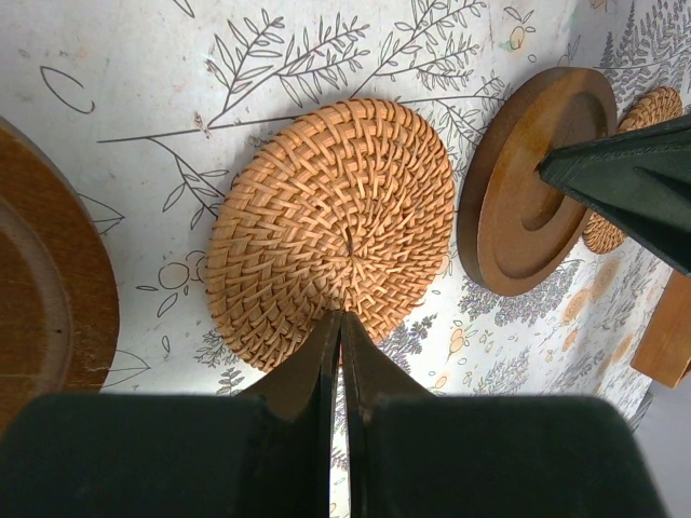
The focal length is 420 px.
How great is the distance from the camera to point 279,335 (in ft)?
0.444

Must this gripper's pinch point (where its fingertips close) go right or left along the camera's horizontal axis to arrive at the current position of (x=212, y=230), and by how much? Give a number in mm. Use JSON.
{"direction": "left", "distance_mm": 34}

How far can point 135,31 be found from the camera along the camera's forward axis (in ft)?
0.286

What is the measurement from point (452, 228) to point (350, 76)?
0.276 feet

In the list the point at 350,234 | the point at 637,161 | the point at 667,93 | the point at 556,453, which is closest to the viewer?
the point at 556,453

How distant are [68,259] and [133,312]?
1.10 inches

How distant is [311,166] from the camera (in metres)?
0.117

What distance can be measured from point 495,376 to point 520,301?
5.6 cm

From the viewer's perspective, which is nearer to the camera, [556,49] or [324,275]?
[324,275]

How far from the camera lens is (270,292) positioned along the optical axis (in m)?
0.127

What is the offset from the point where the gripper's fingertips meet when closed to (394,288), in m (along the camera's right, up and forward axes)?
(0.021, 0.010, 0.010)

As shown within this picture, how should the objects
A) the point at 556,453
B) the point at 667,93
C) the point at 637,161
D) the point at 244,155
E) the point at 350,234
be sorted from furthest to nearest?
the point at 667,93 → the point at 637,161 → the point at 350,234 → the point at 244,155 → the point at 556,453

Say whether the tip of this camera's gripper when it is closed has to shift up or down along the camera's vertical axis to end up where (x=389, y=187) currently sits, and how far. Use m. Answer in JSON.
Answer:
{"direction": "up", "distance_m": 0.044}

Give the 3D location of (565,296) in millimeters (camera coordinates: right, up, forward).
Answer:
(151, -22, 291)

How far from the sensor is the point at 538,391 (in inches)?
13.40

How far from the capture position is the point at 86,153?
9.1 cm

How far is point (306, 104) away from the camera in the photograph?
0.384 feet

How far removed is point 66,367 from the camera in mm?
96

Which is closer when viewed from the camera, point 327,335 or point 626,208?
point 327,335

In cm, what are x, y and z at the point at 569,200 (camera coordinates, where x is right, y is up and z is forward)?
(11.6, 3.4, 21.9)

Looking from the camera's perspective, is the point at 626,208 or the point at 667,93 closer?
the point at 626,208

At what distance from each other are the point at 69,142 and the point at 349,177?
7.1 cm

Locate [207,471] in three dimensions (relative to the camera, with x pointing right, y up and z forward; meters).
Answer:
(-0.010, -0.015, 0.030)

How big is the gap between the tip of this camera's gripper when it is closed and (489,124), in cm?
9.8

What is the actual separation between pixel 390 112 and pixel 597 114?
0.131 m

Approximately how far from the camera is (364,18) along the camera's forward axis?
11.7 cm
